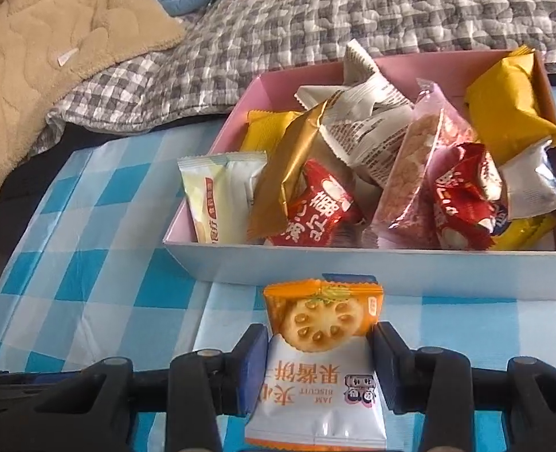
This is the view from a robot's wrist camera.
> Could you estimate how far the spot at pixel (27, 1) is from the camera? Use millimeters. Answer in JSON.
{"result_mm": 658}
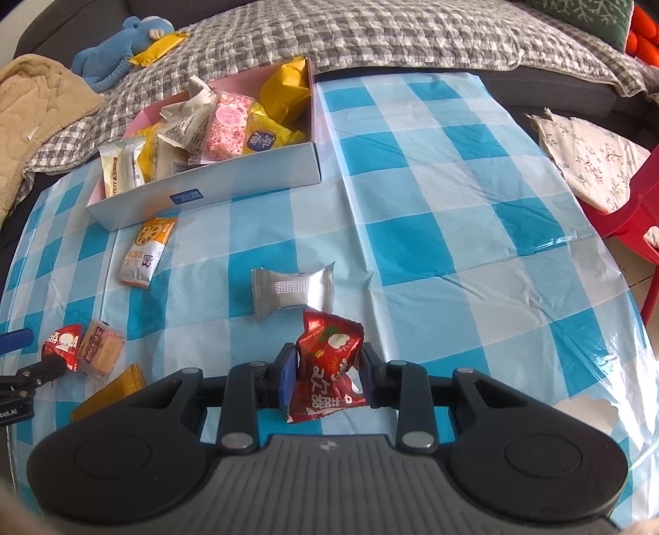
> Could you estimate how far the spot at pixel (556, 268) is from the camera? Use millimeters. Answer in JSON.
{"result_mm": 192}
